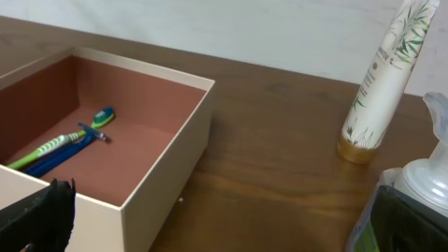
Distance from the claw tips to the white tube @ 390,78 is estimated at 292 millimetres.
